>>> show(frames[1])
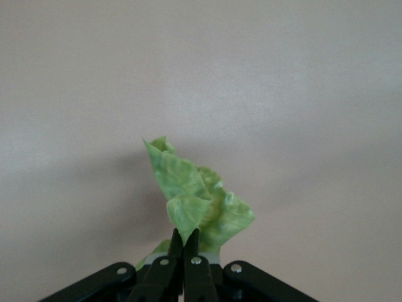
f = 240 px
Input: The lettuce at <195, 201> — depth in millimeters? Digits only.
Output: 142
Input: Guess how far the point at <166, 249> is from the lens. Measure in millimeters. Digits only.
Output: 153
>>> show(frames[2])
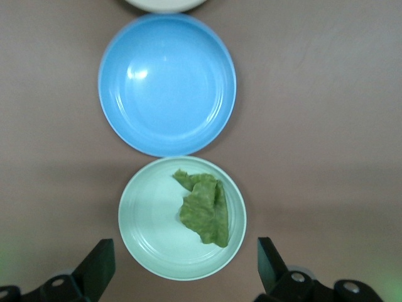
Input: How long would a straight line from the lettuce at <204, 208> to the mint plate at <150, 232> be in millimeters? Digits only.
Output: 105
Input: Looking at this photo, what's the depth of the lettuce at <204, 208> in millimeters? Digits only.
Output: 387
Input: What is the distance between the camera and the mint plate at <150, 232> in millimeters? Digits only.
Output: 410
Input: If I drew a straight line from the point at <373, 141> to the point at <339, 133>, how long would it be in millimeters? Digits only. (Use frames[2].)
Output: 53
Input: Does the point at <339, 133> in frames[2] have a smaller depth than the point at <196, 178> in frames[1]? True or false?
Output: false
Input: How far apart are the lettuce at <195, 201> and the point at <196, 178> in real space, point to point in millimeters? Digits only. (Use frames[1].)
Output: 16
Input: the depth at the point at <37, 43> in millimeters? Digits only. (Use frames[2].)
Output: 367
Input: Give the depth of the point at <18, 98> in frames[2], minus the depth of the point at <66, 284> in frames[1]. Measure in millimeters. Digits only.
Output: 74
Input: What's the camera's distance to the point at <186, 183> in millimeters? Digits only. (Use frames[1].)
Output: 151
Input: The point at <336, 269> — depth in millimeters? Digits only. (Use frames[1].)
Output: 344
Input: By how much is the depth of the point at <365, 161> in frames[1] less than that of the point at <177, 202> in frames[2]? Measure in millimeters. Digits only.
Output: 65
